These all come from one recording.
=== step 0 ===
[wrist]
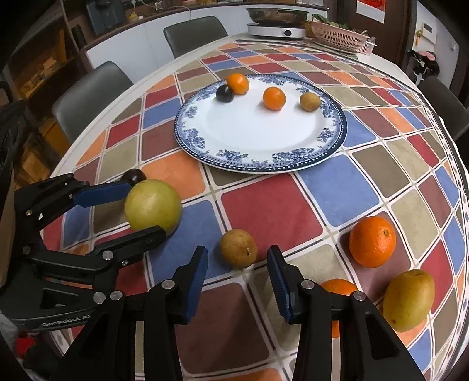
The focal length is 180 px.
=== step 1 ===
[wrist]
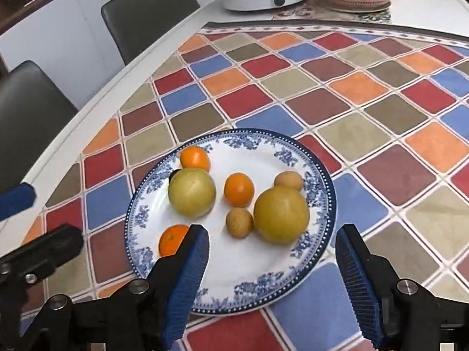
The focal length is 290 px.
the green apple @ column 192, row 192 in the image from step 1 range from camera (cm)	26
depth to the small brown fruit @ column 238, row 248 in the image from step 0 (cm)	11
